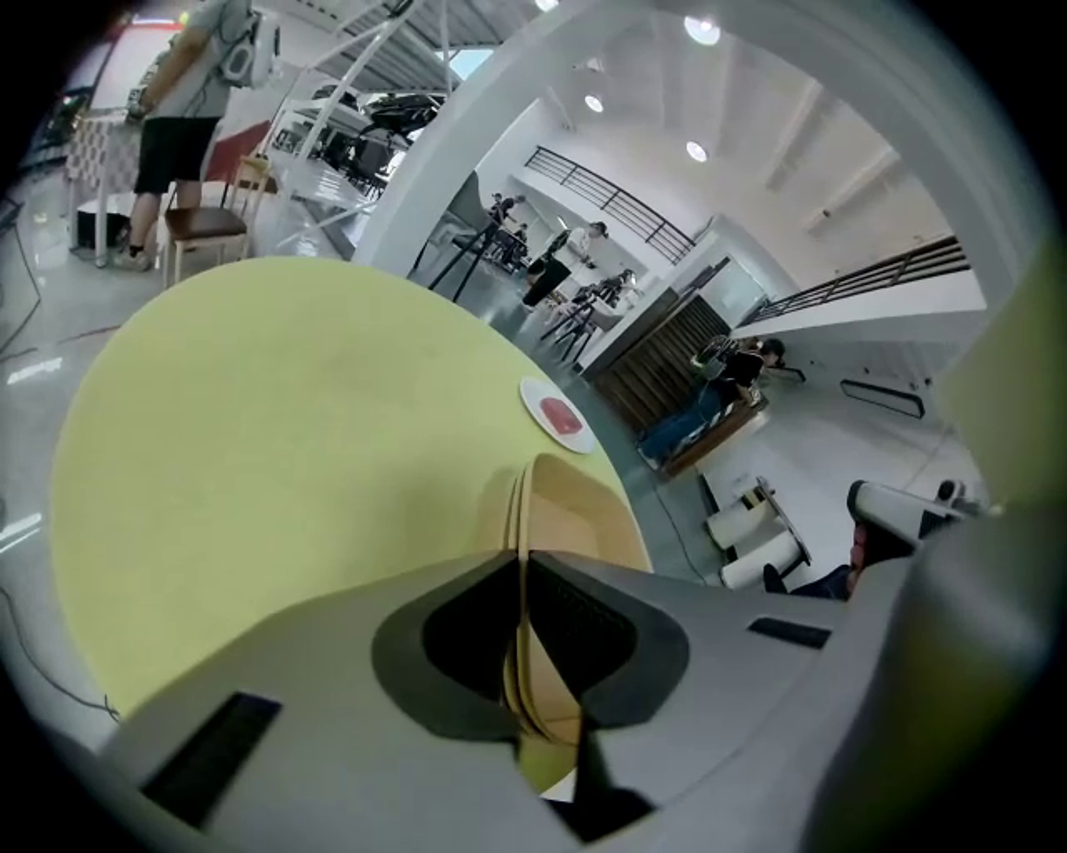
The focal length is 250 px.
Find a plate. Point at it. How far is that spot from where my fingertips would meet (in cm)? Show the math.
Where the fingertips would meet: pixel (546, 543), depth ≈ 11.0 cm
Plate: pixel (536, 392), depth ≈ 37.4 cm
Ahead = object depth − fingertip depth = 37.4 − 11.0 = 26.4 cm
Right of the fingertips ≈ 0.2 cm
Down from the fingertips ≈ -10.8 cm
Total distance = √(ahead² + right² + down²) = √(26.4² + 0.2² + (-10.8)²) = 28.5 cm
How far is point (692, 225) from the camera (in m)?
4.371
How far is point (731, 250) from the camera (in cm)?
450.0
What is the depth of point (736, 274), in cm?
461.8
